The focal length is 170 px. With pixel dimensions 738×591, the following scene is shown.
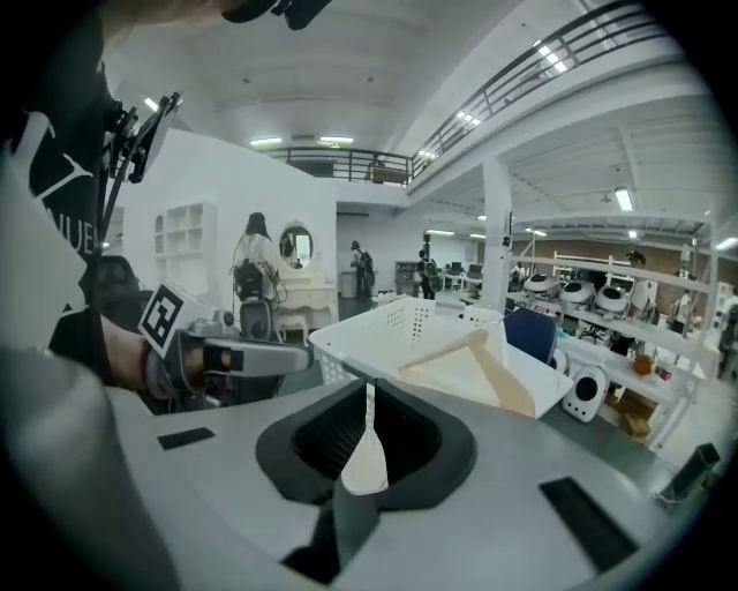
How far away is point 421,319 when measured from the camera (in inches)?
19.00

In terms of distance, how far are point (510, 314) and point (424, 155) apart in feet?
12.794

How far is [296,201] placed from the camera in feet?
6.462

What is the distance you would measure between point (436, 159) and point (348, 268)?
311.0cm

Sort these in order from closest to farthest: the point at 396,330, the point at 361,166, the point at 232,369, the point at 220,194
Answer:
the point at 232,369 < the point at 396,330 < the point at 220,194 < the point at 361,166

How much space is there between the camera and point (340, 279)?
14.473ft

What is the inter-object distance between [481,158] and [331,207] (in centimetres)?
207.4

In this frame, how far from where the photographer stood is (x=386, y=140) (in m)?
3.981

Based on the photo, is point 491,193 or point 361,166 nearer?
point 491,193

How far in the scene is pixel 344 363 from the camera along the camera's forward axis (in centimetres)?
18.7

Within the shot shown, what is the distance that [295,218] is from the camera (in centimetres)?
201.0

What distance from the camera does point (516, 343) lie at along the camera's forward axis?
0.790 m

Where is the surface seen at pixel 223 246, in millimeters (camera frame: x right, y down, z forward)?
(-1841, -601, 1770)

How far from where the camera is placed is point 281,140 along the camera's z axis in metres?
3.435

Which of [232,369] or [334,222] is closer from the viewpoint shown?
[232,369]

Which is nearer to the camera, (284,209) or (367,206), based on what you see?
(284,209)

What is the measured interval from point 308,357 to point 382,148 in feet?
19.809

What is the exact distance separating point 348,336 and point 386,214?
483.4 cm

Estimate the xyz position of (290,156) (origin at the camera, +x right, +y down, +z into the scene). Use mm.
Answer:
(-1786, -3093, 3106)

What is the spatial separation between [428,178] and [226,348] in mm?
3751

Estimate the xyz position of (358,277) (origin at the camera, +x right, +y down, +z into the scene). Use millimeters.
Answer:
(-298, -427, 4448)

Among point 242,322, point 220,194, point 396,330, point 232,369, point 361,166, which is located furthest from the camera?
point 361,166

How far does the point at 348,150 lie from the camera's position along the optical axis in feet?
10.827
